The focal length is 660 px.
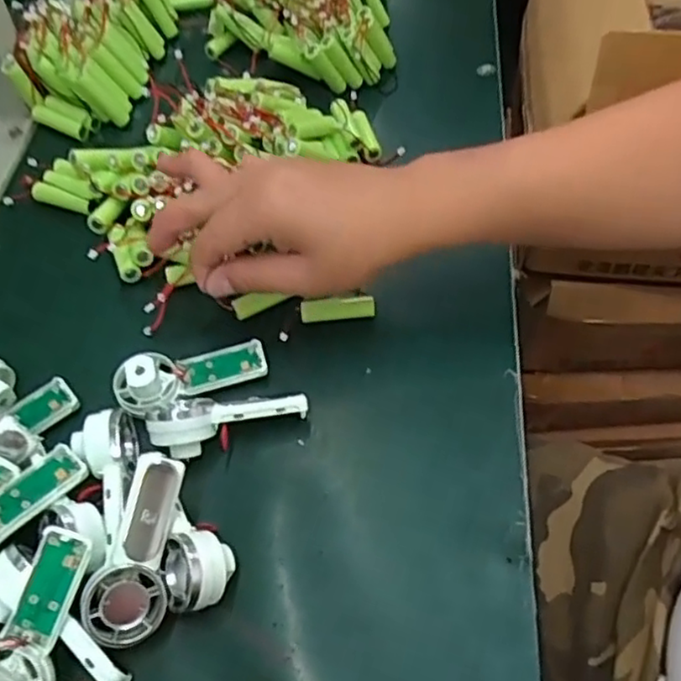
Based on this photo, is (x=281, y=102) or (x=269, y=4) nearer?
(x=281, y=102)

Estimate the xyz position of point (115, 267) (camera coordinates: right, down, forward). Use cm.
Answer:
(-15.7, -5.0, 46.9)

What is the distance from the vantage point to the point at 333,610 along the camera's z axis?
352 millimetres

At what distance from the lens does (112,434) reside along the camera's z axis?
1.233 feet

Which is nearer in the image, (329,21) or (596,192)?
(596,192)

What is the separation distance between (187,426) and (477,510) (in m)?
0.175

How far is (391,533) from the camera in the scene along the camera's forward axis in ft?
1.247

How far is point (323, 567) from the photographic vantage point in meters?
0.366

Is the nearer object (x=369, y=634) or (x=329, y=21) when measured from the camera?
(x=369, y=634)

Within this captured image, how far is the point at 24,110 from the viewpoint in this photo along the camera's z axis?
1.866ft

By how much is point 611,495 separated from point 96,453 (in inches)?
14.09

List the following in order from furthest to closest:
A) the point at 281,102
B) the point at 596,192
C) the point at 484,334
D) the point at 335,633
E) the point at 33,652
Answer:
the point at 281,102, the point at 484,334, the point at 596,192, the point at 335,633, the point at 33,652

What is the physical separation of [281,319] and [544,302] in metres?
0.316

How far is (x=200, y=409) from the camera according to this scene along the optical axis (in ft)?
1.260

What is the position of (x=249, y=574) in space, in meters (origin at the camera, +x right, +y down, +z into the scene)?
(-0.049, 0.128, 0.359)

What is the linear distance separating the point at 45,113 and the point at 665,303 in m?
0.582

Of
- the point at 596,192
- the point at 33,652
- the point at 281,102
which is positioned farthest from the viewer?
the point at 281,102

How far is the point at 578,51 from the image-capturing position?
2.098ft

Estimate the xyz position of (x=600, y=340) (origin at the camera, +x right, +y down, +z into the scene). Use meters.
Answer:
(0.267, 0.000, 0.677)

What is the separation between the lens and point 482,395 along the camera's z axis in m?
0.429

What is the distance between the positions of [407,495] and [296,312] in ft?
0.468

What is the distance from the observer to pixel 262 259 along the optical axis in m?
0.387

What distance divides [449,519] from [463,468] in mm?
34
